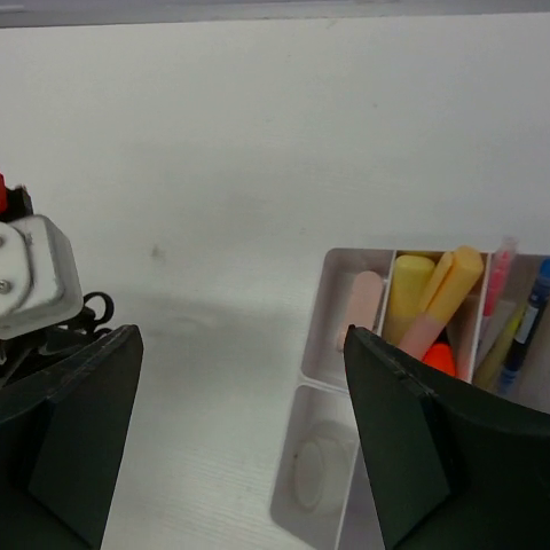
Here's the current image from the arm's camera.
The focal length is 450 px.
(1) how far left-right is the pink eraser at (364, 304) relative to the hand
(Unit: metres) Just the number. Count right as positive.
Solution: 0.090
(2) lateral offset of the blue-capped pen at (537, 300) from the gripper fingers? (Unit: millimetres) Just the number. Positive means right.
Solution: 160
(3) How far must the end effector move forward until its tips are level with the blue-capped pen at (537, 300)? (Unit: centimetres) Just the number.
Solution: 6.6
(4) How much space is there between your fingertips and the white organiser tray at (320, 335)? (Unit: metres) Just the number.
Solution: 0.200
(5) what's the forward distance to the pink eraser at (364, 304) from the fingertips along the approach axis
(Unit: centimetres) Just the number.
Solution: 11.7
